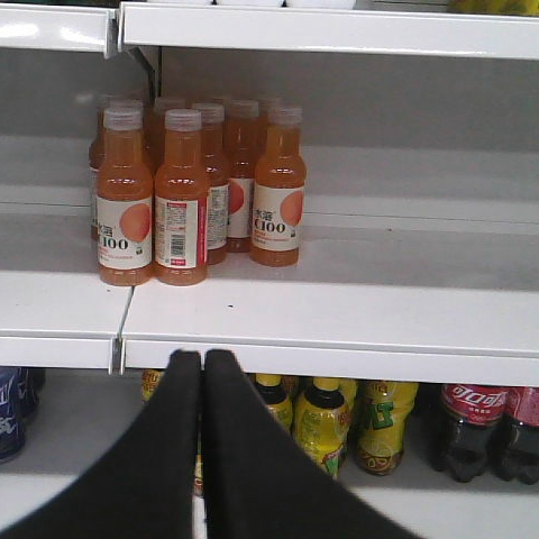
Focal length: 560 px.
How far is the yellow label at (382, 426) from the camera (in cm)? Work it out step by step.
Physical size ≈ 5.7 cm
Endpoints: (361, 423), (403, 429)
Apparent size = √((403 - 361)² + (429 - 423)²) = 42 px
Depth = focal length × physical size / apparent size = 560 × 5.7 / 42 = 76.0 cm
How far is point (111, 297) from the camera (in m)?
0.62
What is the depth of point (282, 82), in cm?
78.9
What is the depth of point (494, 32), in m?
0.42
